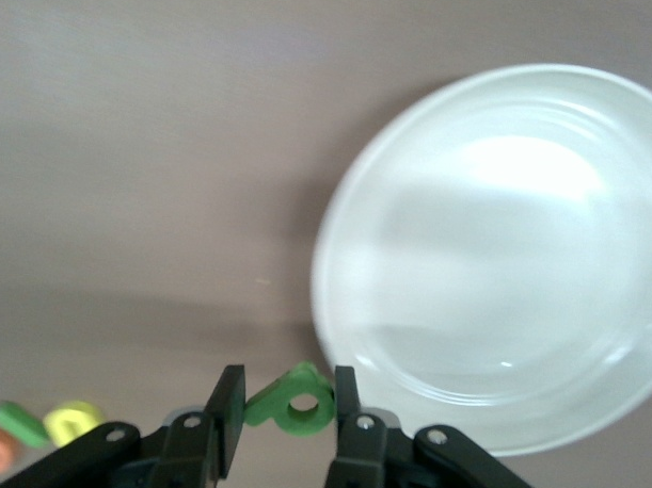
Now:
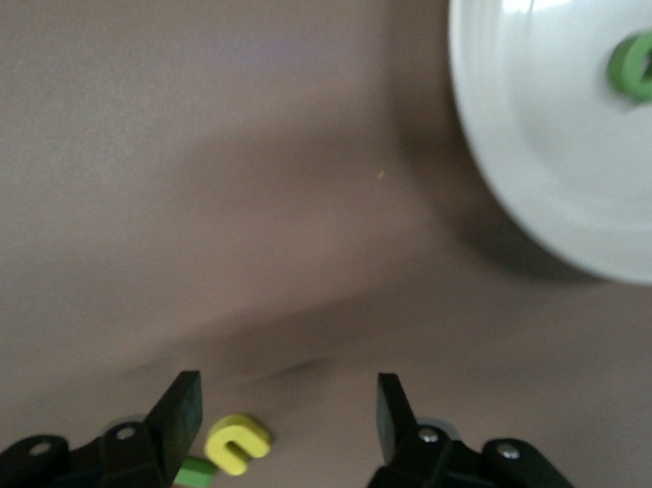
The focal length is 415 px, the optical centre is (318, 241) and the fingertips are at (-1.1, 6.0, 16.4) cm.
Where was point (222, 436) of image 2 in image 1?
[63, 415]
